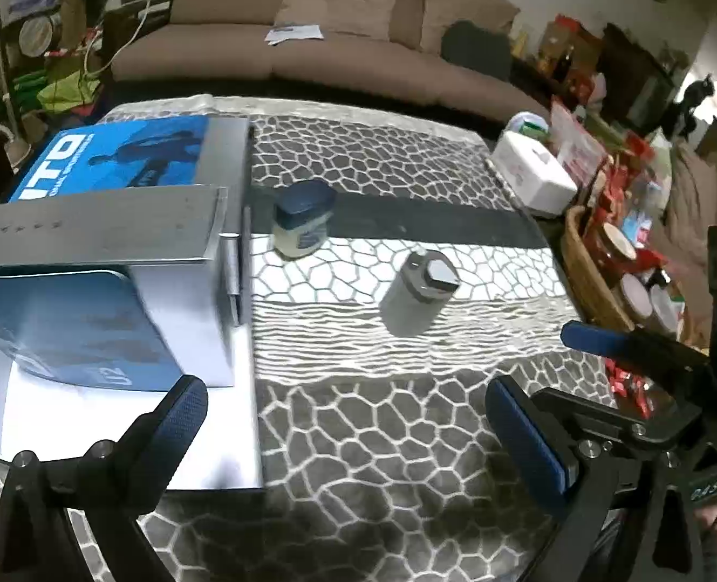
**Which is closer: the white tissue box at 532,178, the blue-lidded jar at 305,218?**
Should be the blue-lidded jar.

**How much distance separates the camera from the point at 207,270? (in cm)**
The camera is 14.1 cm from the point at 207,270.

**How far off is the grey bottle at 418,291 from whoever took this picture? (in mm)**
Roughly 291 mm.

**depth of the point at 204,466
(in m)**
Maybe 0.218 m.

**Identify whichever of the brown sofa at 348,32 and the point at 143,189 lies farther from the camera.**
It would be the brown sofa at 348,32.

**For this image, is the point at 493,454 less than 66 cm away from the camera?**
yes

